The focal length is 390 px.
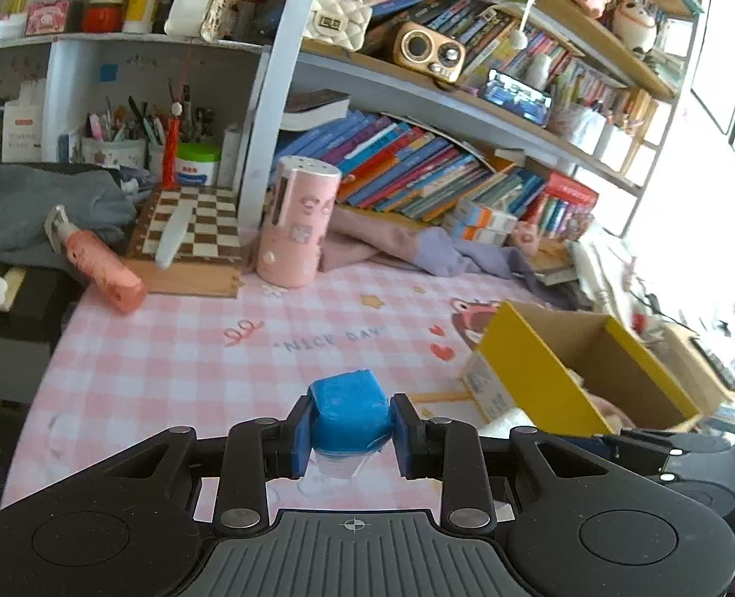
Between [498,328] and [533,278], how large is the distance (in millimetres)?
429

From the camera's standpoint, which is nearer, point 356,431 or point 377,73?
point 356,431

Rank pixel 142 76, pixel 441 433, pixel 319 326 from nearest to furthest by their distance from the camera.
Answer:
1. pixel 441 433
2. pixel 319 326
3. pixel 142 76

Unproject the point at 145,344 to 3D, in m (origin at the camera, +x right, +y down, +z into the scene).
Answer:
(-0.219, 0.044, 0.341)

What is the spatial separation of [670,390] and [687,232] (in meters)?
1.620

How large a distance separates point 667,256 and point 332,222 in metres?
1.705

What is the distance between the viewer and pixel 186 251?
1.379ft

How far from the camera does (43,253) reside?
33.9 centimetres

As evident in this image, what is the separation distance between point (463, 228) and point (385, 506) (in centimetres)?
60.0

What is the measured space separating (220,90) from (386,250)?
0.495 meters

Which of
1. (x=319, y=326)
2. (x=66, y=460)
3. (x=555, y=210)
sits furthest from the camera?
(x=555, y=210)

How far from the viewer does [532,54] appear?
63.7 centimetres

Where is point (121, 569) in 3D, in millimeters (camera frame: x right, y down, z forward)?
(-37, 41, 40)

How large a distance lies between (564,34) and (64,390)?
101.2 centimetres

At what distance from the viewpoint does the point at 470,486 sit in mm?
68

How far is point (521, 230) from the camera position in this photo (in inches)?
31.82

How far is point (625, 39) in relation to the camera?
0.583 meters

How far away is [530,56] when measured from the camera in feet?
2.099

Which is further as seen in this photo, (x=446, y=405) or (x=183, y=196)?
(x=183, y=196)

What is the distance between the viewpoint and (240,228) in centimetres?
59.7

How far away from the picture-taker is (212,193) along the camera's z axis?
0.598 m

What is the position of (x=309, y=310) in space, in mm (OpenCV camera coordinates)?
(-72, 14, 481)

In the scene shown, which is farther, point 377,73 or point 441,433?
point 377,73
